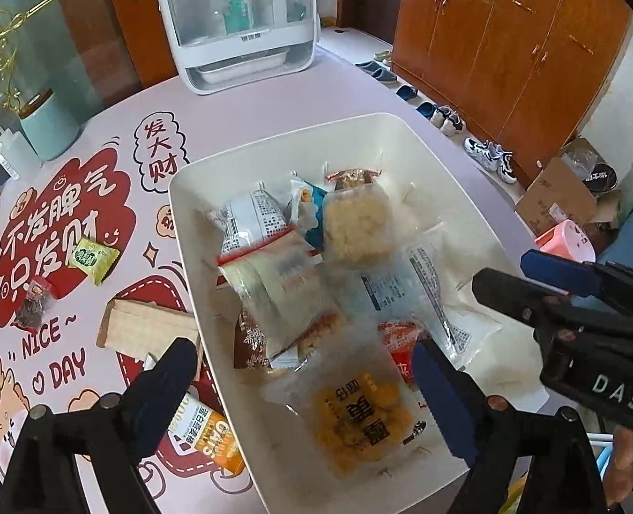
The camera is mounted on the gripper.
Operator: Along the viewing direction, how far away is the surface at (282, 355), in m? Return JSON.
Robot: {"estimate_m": 0.200}
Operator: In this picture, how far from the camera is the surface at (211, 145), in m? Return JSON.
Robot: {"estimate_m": 0.369}
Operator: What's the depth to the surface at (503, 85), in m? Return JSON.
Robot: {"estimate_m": 1.131}
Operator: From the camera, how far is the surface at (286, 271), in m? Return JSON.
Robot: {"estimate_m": 0.221}
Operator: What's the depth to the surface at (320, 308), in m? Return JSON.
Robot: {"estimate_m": 0.211}
